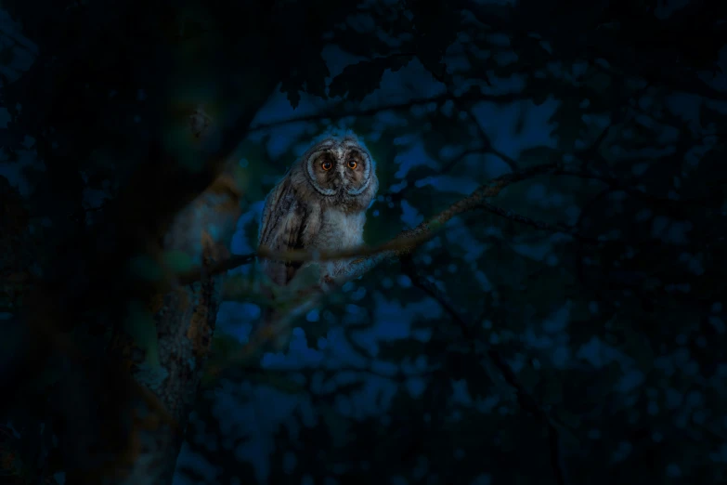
Input: width of the owl (centimeters)? Answer in a sentence.
Output: That'd be about 13.3 centimeters.
Input: What's the distance from my viewpoint to the owl (centimeters)? Tell me briefly.
Output: 80.9 centimeters.
